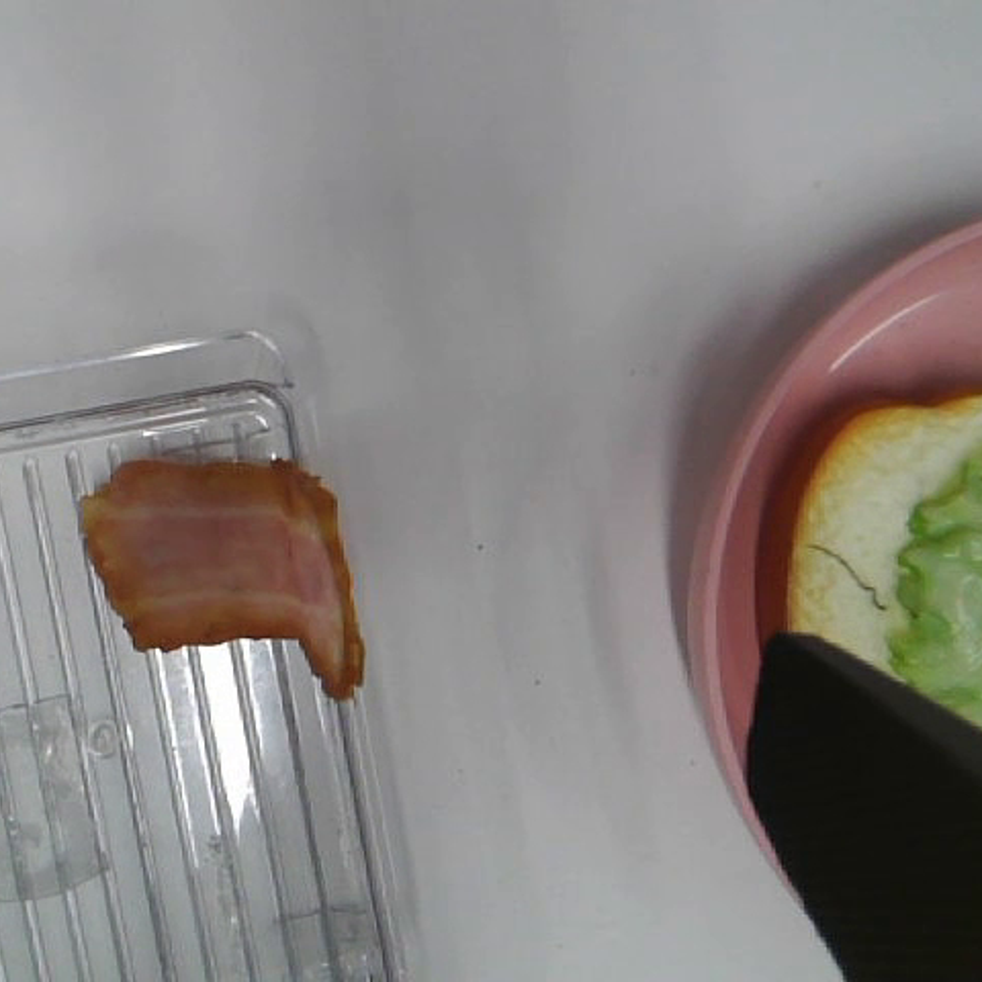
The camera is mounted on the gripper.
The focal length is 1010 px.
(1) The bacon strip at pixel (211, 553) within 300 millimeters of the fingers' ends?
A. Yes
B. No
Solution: A
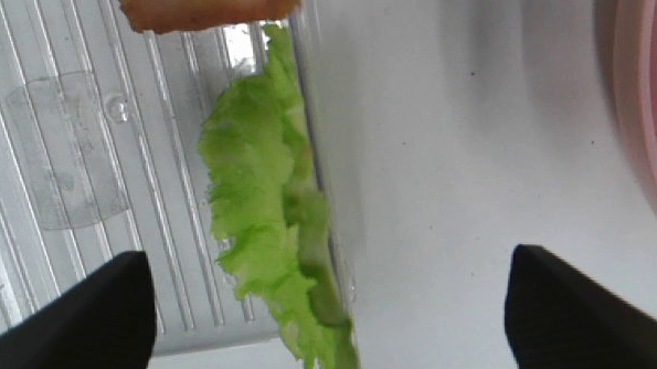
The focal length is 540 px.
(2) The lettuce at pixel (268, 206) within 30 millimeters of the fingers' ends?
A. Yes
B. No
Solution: B
